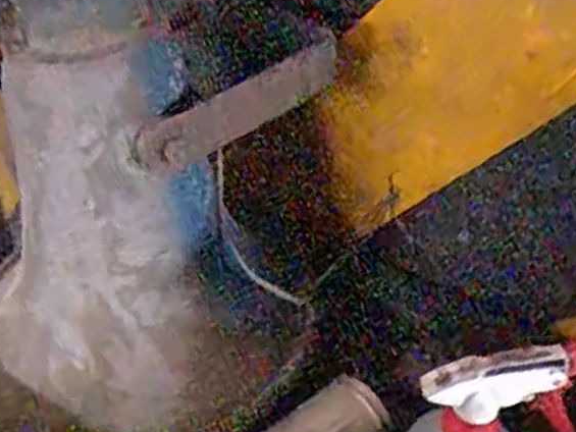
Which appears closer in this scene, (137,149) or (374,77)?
(137,149)

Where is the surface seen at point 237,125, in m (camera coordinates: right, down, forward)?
(-0.035, -0.062, 0.549)

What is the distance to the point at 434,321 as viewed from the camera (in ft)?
2.023

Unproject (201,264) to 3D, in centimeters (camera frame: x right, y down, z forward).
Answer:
(-6.4, 3.6, 59.2)

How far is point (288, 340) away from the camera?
2.050 feet

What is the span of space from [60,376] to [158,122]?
23.6 centimetres

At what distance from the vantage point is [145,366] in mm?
611

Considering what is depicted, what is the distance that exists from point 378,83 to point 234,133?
0.129 metres

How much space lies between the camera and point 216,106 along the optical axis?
20.79 inches

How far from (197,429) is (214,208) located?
0.179 metres

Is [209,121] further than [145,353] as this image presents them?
No

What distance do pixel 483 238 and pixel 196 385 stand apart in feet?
0.805

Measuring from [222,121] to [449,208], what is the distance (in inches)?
7.74

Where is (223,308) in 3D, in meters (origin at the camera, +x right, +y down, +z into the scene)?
(-0.049, 0.071, 0.613)

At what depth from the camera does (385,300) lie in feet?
2.044

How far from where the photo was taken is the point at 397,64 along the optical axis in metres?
0.606

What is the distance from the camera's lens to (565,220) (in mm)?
565

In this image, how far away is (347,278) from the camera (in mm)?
630

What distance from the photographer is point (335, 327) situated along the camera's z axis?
0.629m

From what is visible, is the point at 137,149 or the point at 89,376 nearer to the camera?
the point at 137,149

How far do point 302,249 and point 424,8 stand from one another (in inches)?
7.83
